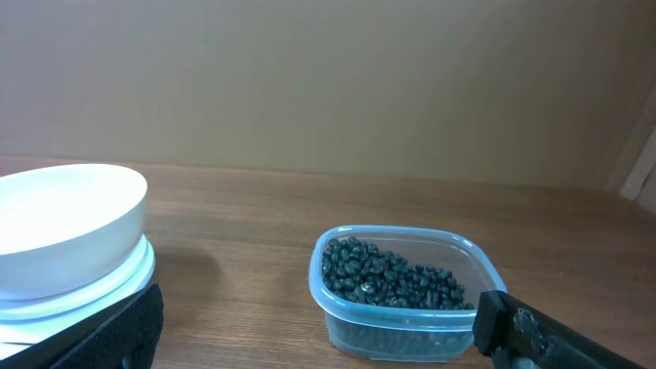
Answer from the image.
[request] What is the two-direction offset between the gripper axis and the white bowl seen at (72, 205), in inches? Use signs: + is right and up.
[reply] (-11.2, -4.1)
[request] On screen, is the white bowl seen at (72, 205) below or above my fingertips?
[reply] above
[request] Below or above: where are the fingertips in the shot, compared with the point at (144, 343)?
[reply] above
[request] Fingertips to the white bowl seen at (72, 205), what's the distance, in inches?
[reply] 15.4
